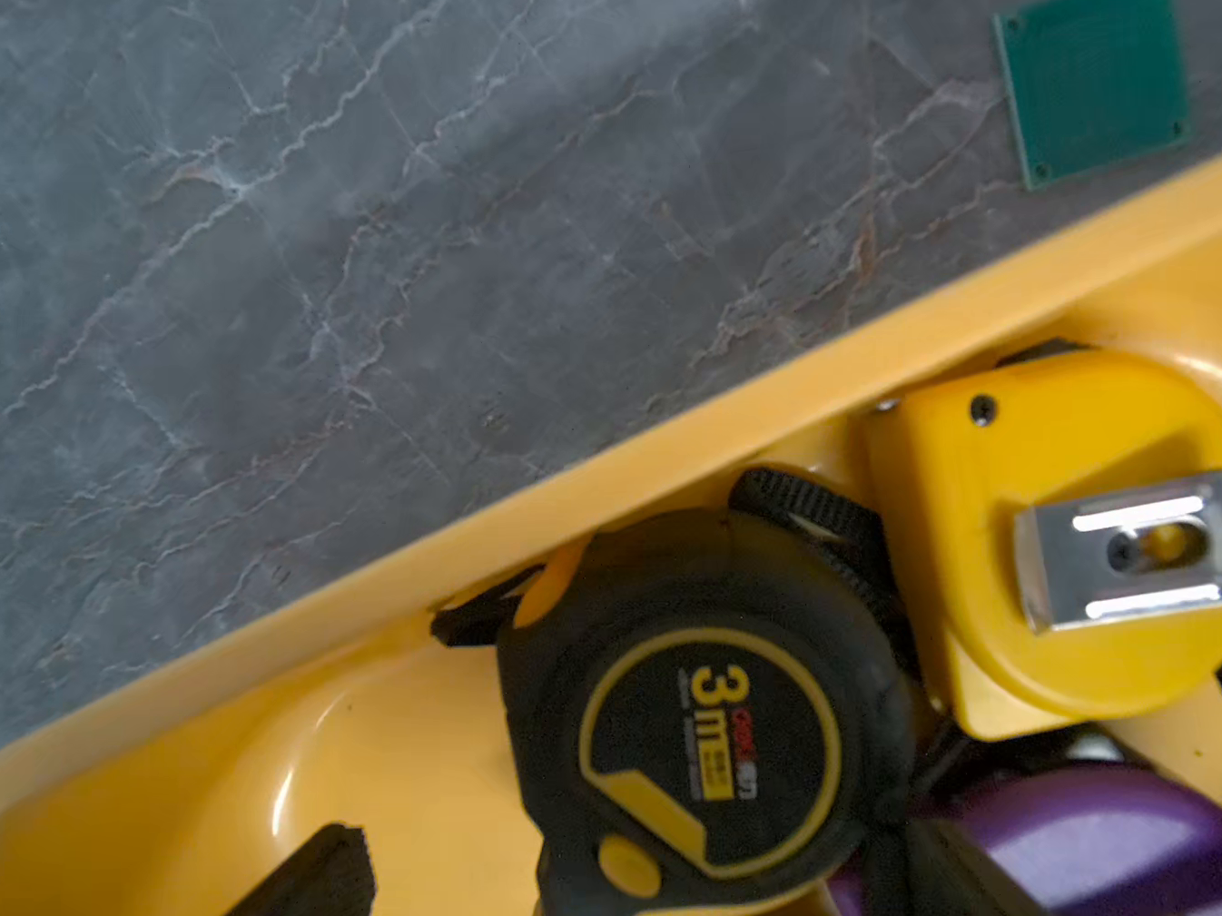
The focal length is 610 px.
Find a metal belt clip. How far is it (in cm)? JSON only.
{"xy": [1144, 551], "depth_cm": 9.5}
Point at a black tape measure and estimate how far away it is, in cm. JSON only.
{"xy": [708, 710], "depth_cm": 9.2}
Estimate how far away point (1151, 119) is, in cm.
10.9
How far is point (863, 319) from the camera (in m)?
0.12
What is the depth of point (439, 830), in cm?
13.1
